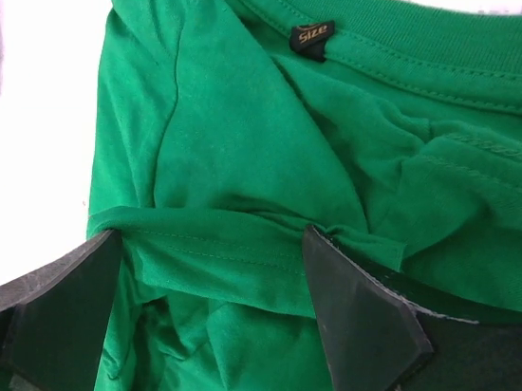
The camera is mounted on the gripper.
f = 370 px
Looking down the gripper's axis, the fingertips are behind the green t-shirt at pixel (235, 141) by 1 in.
